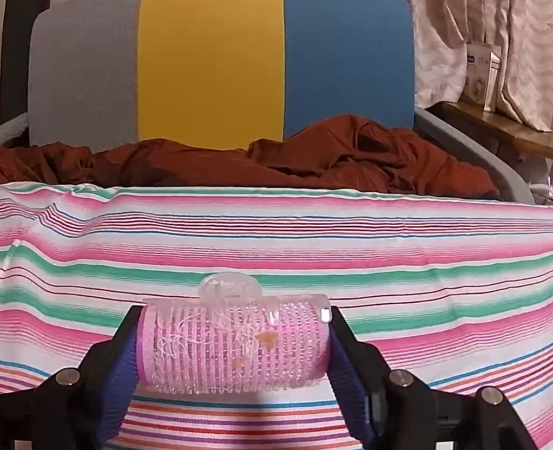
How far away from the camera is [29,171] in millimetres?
405

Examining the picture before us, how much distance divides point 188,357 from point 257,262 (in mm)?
153

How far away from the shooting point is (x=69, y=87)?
73.1 centimetres

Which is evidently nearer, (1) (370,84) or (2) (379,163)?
(2) (379,163)

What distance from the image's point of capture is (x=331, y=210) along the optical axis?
32.2 centimetres

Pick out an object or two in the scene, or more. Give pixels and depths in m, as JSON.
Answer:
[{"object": "pink hair roller", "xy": [235, 351], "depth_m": 0.099}, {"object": "striped tablecloth", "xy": [293, 244], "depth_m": 0.273}]

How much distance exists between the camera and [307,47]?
2.484 feet

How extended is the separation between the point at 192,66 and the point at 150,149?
50.1 cm

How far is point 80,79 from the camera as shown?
2.386ft

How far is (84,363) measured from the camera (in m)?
0.07

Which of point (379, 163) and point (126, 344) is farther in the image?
point (379, 163)

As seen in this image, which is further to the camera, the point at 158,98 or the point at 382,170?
the point at 158,98

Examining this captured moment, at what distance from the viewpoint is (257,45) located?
29.23 inches

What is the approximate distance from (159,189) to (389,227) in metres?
0.24

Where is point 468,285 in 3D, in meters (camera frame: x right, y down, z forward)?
(0.163, 0.050, 0.242)

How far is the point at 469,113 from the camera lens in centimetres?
84.2

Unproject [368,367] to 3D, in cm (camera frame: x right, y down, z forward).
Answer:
(2.6, 3.9, 8.4)

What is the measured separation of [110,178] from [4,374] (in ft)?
0.89
